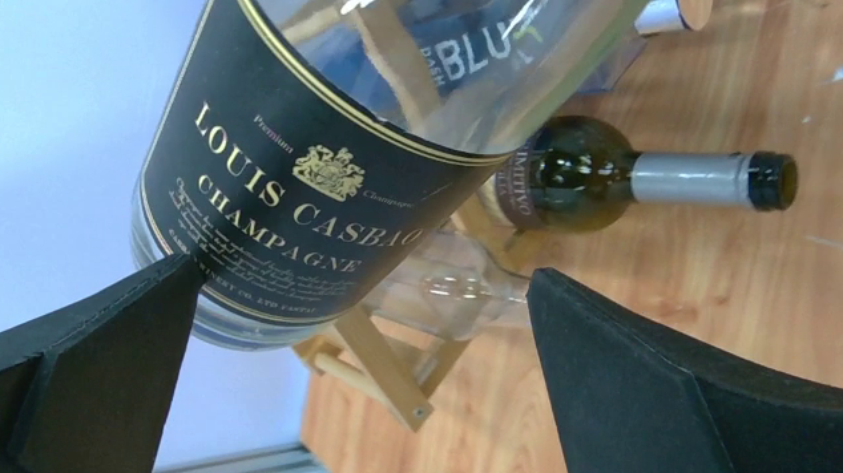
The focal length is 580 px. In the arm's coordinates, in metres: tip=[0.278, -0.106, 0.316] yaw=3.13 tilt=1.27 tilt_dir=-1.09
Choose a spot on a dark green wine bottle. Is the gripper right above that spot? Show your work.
Dark green wine bottle: pixel (564, 189)
Going straight down, the gripper lands at: (362, 273)
Gap right in the image ≈ -0.088 m (measured in the arm's xy plane; from this camera angle, the point appears right of the landing spot)
Gap up in the image ≈ 0.051 m
Image right, in the arm's axes = (cos(yaw), sin(yaw)) = (cos(3.13), sin(3.13)) = (-1.000, 0.012)
Image up, in the arm's axes = (-sin(yaw), cos(yaw)) = (-0.012, -1.000)
Move = gap right × image right + gap up × image up = -0.088 × (-1.000, 0.012) + 0.051 × (-0.012, -1.000) = (0.087, -0.052) m
Target = tip + move = (0.278, -0.106) + (0.087, -0.052) = (0.365, -0.158) m
Length of the move = √(0.087² + (-0.052)²) = 0.101 m
Lined up (within 0.02 m)? 0.101 ≥ 0.02, so no
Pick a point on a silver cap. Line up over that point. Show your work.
Silver cap: pixel (677, 11)
Going straight down, the gripper lands at: (362, 273)
Gap right in the image ≈ 0.007 m
Gap up in the image ≈ 0.110 m
Image right, in the arm's axes = (cos(yaw), sin(yaw)) = (cos(3.13), sin(3.13)) = (-1.000, 0.012)
Image up, in the arm's axes = (-sin(yaw), cos(yaw)) = (-0.012, -1.000)
Move = gap right × image right + gap up × image up = 0.007 × (-1.000, 0.012) + 0.110 × (-0.012, -1.000) = (-0.008, -0.110) m
Target = tip + move = (0.278, -0.106) + (-0.008, -0.110) = (0.270, -0.216) m
Length of the move = √((-0.008)² + (-0.110)²) = 0.110 m
Lined up before moving (within 0.02 m)? 0.110 ≥ 0.02, so no
